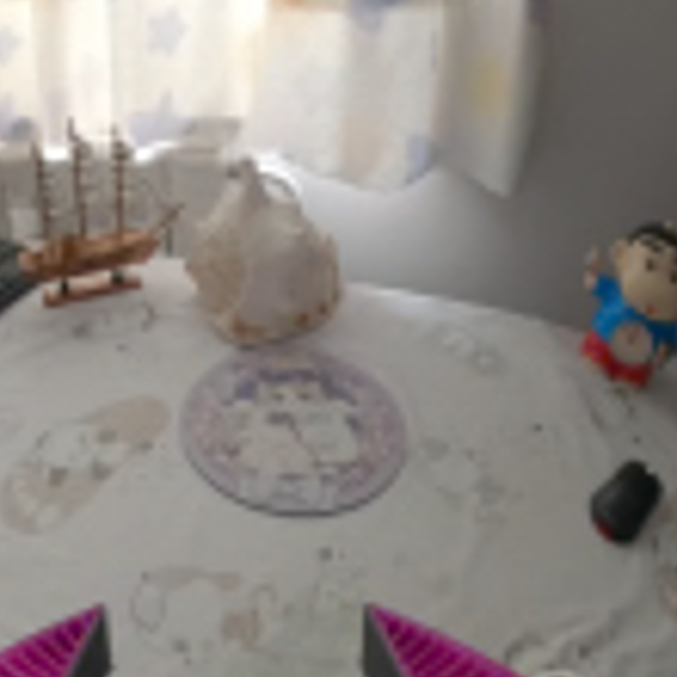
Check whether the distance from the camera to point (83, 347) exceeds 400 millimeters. Yes.
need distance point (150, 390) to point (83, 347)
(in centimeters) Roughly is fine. About 11 centimeters apart.
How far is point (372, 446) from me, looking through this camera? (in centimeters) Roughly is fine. It's roughly 52 centimeters from the lens.
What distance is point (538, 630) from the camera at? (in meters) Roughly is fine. It's 0.38 meters away.
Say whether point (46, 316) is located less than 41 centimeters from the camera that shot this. No.
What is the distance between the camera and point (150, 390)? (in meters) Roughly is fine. Around 0.53 meters.
